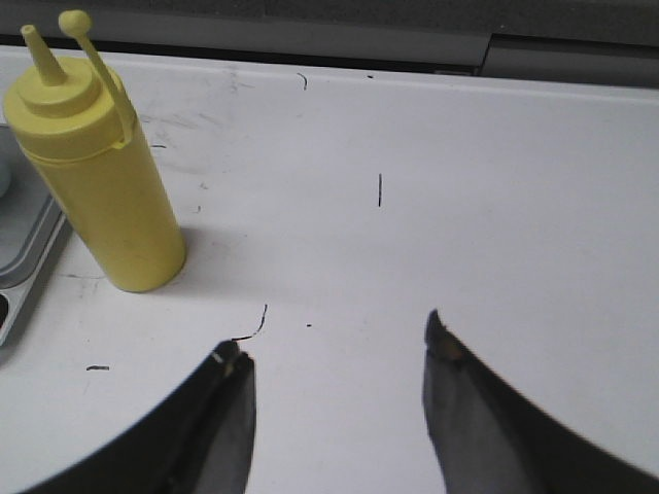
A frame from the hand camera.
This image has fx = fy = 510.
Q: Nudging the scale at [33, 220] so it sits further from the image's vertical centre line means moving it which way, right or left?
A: left
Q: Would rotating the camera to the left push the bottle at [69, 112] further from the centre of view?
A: no
